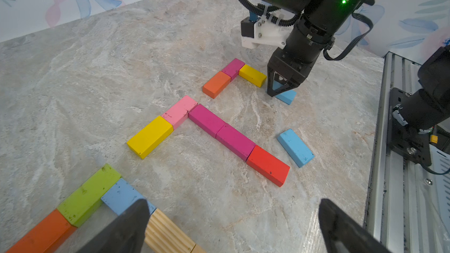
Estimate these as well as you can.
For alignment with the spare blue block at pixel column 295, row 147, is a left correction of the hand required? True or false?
False.
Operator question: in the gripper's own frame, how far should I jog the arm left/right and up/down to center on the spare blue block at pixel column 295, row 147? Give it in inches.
4.0 in to the right / 4.1 in down.
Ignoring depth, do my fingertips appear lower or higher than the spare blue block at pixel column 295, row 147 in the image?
Lower.
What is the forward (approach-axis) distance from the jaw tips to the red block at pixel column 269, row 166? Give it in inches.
Around 5.3 in.
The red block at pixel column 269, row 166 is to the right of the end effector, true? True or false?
True.
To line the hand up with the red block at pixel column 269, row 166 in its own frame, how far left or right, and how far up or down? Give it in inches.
2.0 in to the right / 4.3 in down.
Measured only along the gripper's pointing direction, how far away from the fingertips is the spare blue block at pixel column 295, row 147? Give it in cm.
Around 16.9 cm.
